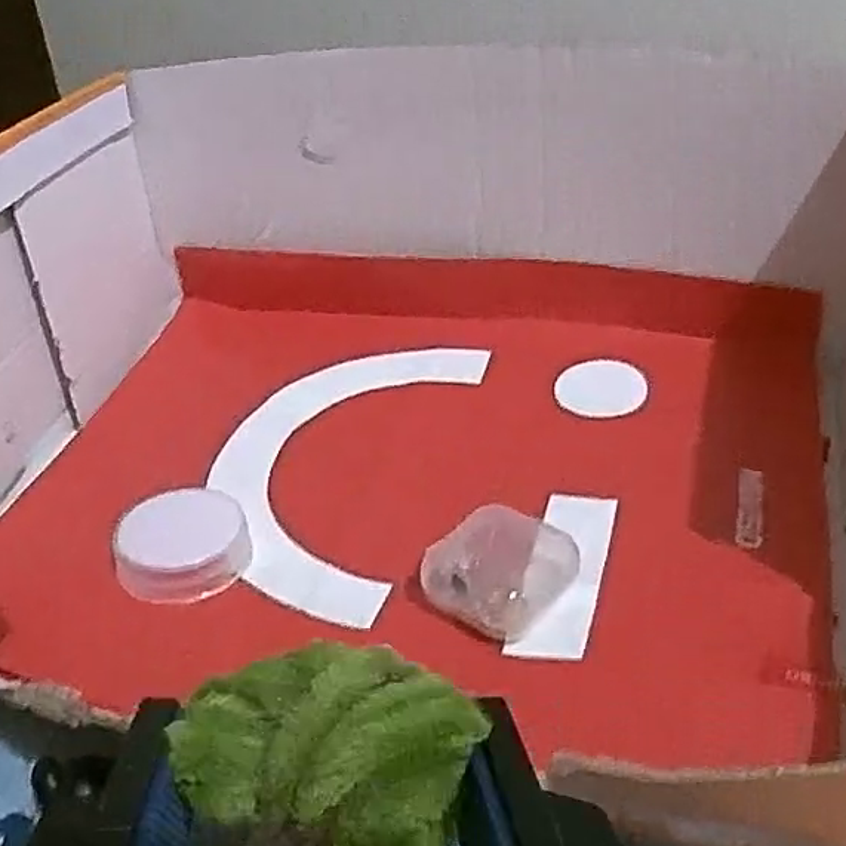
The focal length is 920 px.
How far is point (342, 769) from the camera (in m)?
0.101
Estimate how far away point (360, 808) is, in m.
0.101
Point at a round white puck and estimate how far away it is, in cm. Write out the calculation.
Position in the image: (184, 540)
Edge pixels: (114, 559), (250, 534)
Size in the image = sqrt((250 - 114)**2 + (559 - 534)**2) = 138 px
Physical size ~ 3.9 cm
Depth = focal length * physical size / size in the image = 920 * 3.9 / 138 = 26.0 cm
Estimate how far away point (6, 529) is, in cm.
29.5
